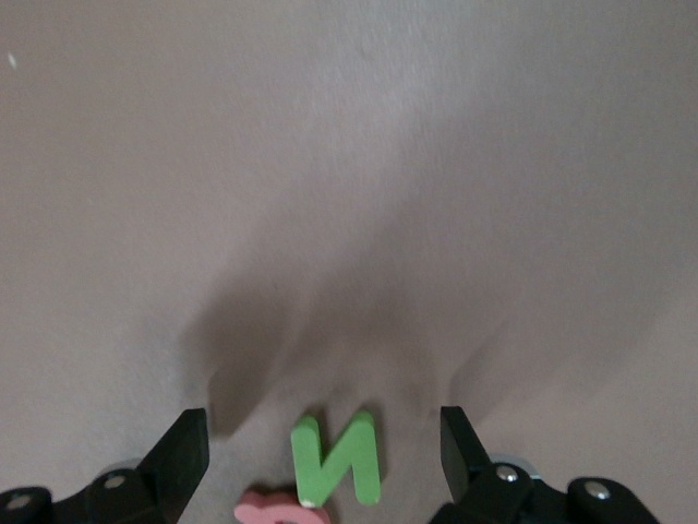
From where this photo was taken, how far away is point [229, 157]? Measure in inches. approx. 5.8 inches
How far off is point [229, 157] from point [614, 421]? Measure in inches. approx. 6.6 inches
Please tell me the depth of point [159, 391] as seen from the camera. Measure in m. approx. 0.156 meters
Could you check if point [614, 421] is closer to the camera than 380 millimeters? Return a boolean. true
